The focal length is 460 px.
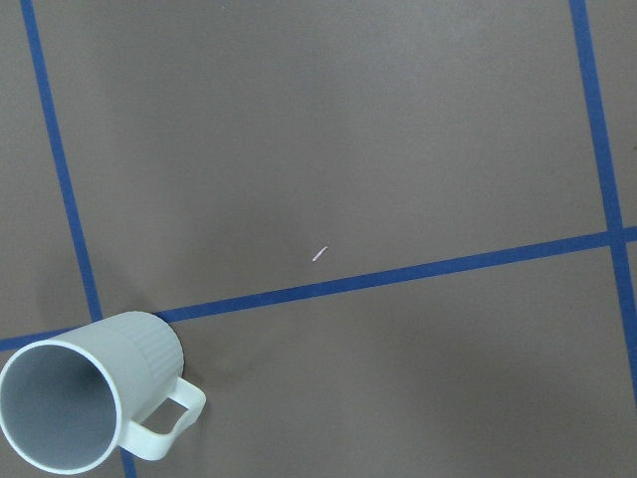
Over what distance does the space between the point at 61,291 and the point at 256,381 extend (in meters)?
0.17

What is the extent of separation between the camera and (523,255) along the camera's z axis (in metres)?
0.32

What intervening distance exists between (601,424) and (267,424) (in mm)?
241

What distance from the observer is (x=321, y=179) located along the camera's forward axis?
0.34 metres

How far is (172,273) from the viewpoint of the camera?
1.174 feet

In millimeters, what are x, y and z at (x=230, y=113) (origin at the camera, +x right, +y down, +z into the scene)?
(-67, -93, 344)

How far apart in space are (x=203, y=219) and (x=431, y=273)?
0.574 ft

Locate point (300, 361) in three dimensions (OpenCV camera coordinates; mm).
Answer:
(-15, 94, 348)

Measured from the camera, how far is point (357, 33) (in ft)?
1.07

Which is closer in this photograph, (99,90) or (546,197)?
(546,197)

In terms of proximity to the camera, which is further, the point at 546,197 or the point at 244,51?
the point at 244,51

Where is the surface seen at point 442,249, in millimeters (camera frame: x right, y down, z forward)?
(88, 9, 329)

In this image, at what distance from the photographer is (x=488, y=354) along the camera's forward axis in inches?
12.94

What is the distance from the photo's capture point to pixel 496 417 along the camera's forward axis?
13.01 inches

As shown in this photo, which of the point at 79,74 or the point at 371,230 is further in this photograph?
the point at 79,74

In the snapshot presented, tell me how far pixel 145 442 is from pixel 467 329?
224 millimetres

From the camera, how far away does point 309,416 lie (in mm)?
350

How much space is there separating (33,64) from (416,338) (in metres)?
0.36

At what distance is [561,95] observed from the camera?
31.2 centimetres

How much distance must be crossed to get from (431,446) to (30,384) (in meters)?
0.28

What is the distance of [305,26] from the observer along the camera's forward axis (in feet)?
1.09
